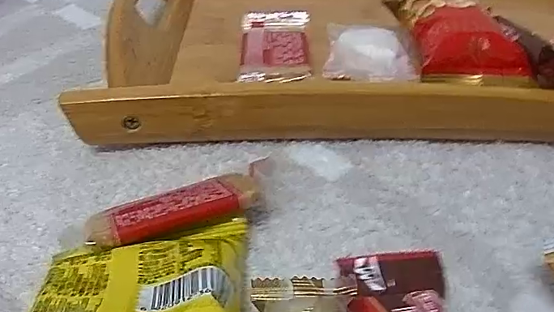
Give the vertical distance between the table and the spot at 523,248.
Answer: 0.0cm
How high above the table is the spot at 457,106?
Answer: 2.2cm
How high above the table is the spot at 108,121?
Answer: 2.2cm
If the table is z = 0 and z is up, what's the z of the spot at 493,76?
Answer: 2.3cm
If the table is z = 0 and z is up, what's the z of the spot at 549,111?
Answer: 1.9cm
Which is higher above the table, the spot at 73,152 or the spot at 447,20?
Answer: the spot at 447,20
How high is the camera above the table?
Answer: 15.8cm
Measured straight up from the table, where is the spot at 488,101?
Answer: 2.4cm
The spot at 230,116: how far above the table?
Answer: 2.1cm
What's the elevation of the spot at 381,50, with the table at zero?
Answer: 2.8cm
